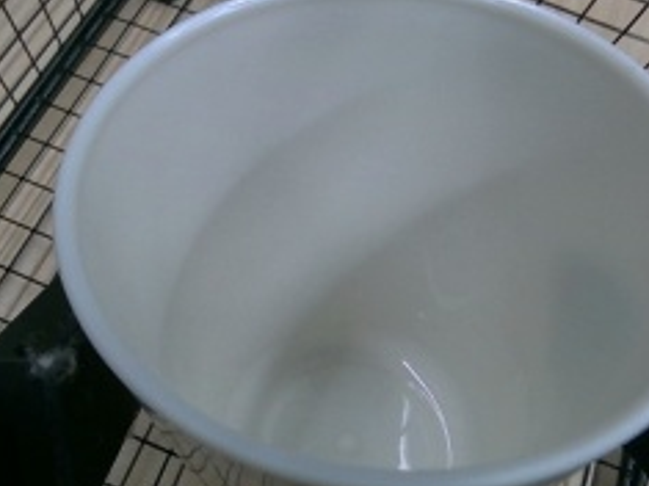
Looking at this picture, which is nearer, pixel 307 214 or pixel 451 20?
pixel 451 20

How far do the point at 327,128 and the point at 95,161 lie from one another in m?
0.037

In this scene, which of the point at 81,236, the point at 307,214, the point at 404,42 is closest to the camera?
the point at 81,236

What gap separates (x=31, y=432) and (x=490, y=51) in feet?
0.229

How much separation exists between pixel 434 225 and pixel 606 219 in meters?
0.030

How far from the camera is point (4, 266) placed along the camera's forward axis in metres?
0.171

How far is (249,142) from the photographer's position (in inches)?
3.36

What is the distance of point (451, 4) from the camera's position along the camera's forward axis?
0.073 m

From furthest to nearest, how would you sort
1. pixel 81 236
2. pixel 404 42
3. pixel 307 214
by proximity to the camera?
pixel 307 214, pixel 404 42, pixel 81 236

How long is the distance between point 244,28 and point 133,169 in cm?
2.2

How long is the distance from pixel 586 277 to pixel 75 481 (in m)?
0.068

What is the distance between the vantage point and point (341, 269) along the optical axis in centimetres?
11.7

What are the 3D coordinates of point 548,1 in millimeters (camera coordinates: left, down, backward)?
(-87, -94, -234)

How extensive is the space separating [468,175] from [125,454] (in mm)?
118

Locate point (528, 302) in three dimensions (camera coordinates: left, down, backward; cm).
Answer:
(-3.1, 0.9, -9.3)

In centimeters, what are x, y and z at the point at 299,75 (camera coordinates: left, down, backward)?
(0.3, -2.3, -8.1)

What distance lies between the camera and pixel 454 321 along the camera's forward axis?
0.379ft

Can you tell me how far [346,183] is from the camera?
97mm

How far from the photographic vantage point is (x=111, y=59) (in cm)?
20.1

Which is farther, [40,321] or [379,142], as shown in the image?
[379,142]

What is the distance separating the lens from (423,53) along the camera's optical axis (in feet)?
0.260

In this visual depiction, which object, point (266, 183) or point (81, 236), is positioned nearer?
point (81, 236)

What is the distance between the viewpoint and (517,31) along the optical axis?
72 mm
